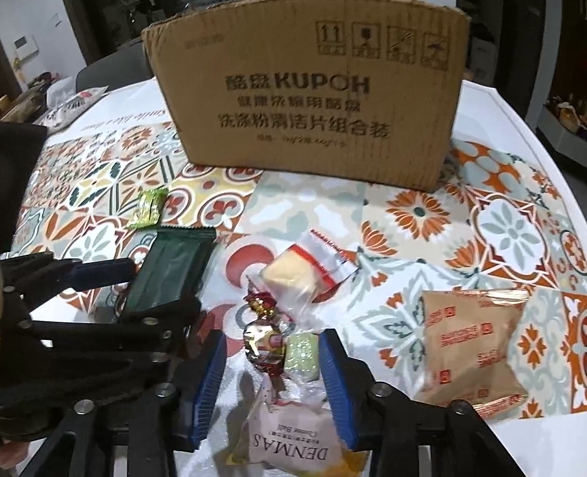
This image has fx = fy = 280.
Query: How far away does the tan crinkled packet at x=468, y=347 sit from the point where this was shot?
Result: About 10.5 centimeters from the camera.
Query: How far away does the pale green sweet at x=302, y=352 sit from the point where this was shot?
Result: About 13.5 centimeters from the camera.
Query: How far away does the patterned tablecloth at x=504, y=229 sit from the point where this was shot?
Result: About 18.8 centimeters from the camera.
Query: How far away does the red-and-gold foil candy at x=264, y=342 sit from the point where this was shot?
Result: About 13.5 centimeters from the camera.
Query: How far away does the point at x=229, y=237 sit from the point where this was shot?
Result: About 20.3 centimeters from the camera.
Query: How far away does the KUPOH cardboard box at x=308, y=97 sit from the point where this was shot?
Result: About 17.8 centimeters from the camera.
